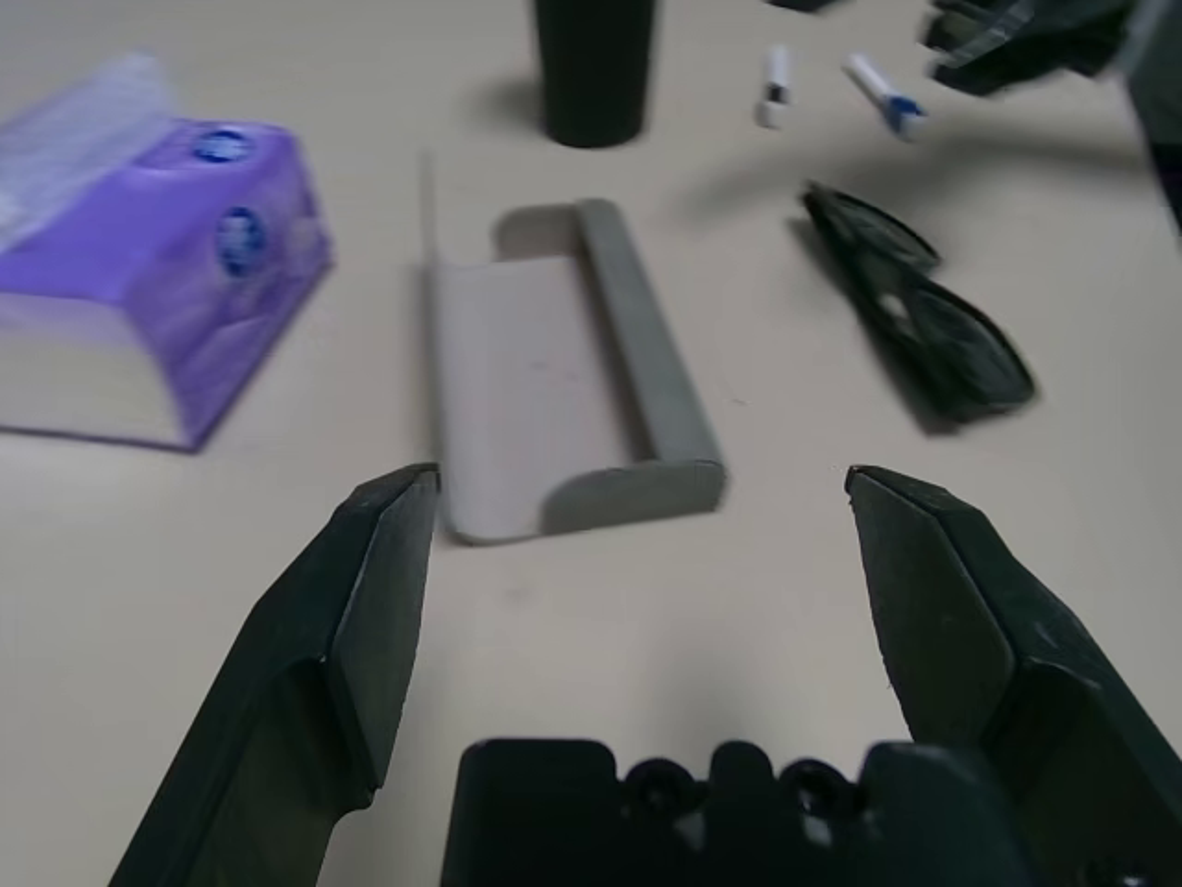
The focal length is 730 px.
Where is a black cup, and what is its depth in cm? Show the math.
Position in the image: (593, 41)
Endpoints: (542, 73), (647, 73)
Size in pixels = 647 - 542 = 105 px
True size ~ 5.5 cm
Distance from the camera = focal length * true size / size in pixels = 730 * 5.5 / 105 = 38.2 cm
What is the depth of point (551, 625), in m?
0.198
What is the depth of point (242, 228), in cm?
25.5
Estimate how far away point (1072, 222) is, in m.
0.334
